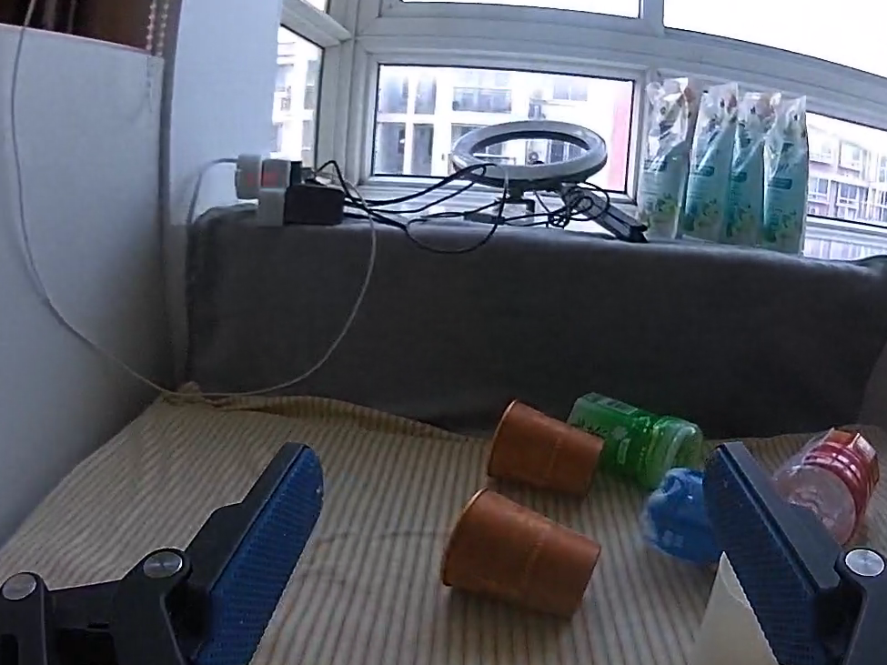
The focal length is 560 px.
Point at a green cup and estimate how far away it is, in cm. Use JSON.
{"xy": [639, 441], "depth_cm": 45.8}
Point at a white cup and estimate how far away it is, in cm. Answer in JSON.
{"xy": [739, 662], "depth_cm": 21.5}
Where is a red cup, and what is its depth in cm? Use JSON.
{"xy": [834, 480], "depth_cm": 34.0}
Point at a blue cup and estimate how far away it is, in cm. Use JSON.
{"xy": [675, 517], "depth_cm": 35.5}
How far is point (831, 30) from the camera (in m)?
1.237
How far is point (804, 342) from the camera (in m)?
0.585
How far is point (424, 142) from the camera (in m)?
1.338
